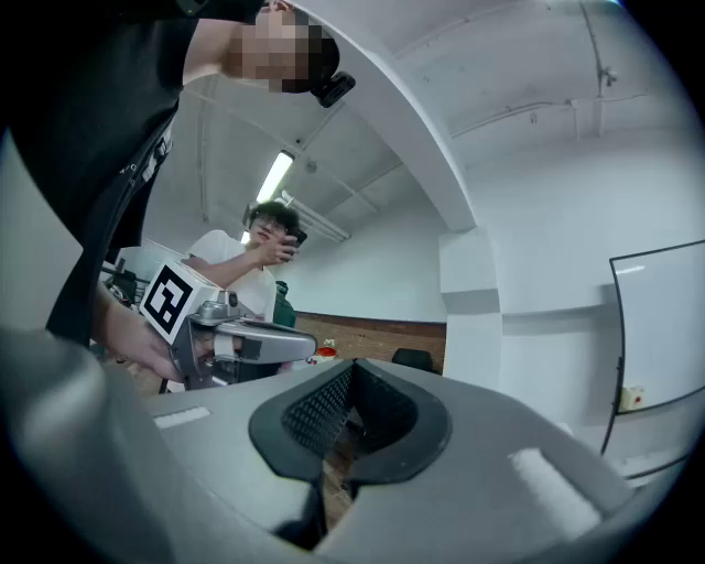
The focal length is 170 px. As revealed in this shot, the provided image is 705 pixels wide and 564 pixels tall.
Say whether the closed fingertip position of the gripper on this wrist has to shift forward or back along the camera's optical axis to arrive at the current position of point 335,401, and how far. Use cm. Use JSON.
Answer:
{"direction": "back", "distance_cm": 2.5}

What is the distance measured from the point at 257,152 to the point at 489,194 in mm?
2974

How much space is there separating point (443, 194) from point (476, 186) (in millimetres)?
789

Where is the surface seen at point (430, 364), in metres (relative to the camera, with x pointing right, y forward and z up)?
(0.665, 1.261, -0.734)

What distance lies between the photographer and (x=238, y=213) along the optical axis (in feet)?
10.83

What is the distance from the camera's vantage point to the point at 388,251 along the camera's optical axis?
2028 millimetres

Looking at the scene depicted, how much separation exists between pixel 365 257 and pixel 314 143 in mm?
1630

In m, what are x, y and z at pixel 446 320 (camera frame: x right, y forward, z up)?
(0.765, 1.228, -0.338)

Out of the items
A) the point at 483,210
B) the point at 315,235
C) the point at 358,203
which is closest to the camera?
the point at 483,210

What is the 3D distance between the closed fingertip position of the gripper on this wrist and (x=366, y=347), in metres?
1.99

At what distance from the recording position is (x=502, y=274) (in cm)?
98.1

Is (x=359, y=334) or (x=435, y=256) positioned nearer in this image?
(x=435, y=256)

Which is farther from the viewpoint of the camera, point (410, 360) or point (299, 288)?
point (299, 288)

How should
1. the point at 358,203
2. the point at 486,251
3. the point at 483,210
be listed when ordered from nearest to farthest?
the point at 486,251 < the point at 483,210 < the point at 358,203

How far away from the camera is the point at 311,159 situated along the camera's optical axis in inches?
72.06

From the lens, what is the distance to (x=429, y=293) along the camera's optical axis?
4.719 ft

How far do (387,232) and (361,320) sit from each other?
1202 mm

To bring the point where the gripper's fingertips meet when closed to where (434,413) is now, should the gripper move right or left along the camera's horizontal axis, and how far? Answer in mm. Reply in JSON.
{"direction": "right", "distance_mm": 37}

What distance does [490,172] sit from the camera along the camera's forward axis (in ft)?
4.01

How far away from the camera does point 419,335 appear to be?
1496mm

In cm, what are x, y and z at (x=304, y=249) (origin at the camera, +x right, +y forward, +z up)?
(-125.8, 426.9, 76.1)

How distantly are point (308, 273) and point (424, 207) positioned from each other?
262.8cm

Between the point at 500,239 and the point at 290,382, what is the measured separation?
1.59 metres

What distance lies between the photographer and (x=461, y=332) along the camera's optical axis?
1.07m

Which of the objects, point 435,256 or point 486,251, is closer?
point 486,251

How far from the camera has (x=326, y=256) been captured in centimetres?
320.8

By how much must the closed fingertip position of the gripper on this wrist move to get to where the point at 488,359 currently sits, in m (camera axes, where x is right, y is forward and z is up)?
(0.912, 0.756, -0.488)
